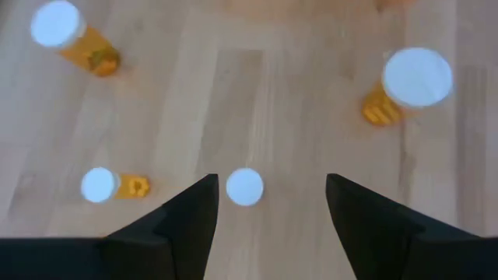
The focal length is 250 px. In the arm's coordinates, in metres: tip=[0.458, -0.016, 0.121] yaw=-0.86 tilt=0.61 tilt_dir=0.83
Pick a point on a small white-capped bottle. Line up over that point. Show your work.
Small white-capped bottle: pixel (244, 187)
Spot straight below the gripper: (273, 197)
Offset right in the picture ≈ -0.020 m
Offset up in the picture ≈ 0.005 m
Picture right, in the arm's axes = (cos(yaw), sin(yaw)) = (cos(-0.86), sin(-0.86)) = (0.652, -0.758)
Picture up, in the arm's axes = (-sin(yaw), cos(yaw)) = (0.758, 0.652)
Move = offset right * picture right + offset up * picture up = -0.020 * (0.652, -0.758) + 0.005 * (0.758, 0.652) = (-0.009, 0.018) m
Target = tip + move = (0.458, -0.016) + (-0.009, 0.018) = (0.449, 0.002) m
Distance to move = sqrt((-0.009)^2 + 0.018^2) = 0.02012 m
Lined up before the move (within 0.02 m)? 0.02012 >= 0.02, so no
